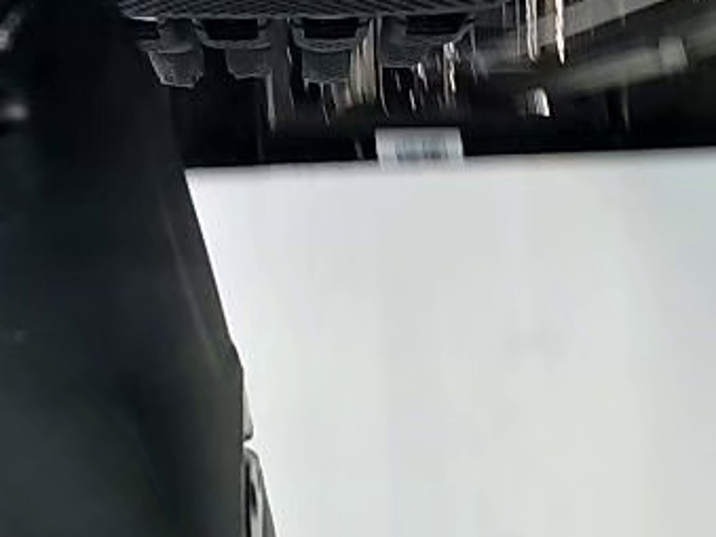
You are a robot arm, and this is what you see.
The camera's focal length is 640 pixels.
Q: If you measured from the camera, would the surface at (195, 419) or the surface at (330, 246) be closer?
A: The surface at (195, 419)
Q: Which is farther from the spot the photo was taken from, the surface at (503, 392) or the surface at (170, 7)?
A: The surface at (503, 392)
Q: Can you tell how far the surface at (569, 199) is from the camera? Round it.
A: 44 centimetres
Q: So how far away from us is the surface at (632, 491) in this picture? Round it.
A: 48 centimetres
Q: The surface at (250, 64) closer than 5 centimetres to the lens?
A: No
